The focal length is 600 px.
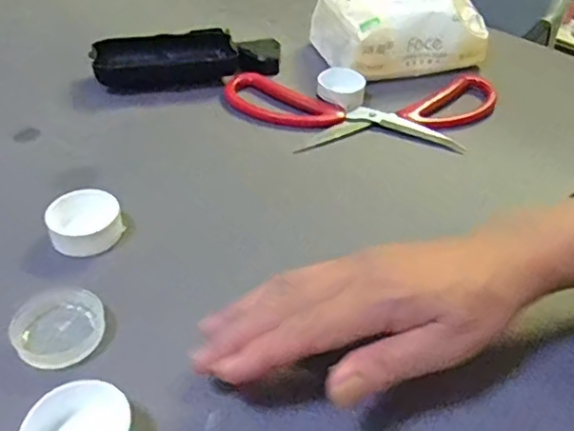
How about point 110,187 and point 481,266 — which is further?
point 110,187

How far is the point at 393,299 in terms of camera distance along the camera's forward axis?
0.824 ft

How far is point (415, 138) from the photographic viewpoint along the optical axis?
456mm

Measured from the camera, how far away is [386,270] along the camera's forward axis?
0.853 ft

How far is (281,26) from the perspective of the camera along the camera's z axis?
2.018 feet

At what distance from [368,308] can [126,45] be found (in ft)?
1.193

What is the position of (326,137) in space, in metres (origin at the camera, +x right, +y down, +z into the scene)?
(0.031, -0.060, 0.457)

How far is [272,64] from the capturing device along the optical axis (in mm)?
521

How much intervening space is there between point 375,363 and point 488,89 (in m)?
0.343

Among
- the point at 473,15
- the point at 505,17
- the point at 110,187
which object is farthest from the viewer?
the point at 505,17

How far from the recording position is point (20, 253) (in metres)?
0.359

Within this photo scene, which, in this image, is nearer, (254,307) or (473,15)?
(254,307)

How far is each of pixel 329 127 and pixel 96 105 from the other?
0.182 meters

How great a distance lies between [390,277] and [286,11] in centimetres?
44.1

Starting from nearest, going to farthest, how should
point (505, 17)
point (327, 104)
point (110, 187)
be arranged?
point (110, 187)
point (327, 104)
point (505, 17)

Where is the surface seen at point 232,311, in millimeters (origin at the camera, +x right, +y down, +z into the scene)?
(-24, 44, 288)

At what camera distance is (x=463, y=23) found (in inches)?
20.36

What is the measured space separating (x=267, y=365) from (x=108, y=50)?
350mm

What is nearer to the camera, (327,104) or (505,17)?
(327,104)

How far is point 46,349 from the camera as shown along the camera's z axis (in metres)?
0.309

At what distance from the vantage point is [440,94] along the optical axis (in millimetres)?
490

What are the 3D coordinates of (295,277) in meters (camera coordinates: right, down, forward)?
(0.005, 0.028, 0.284)

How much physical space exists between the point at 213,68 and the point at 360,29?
130 mm
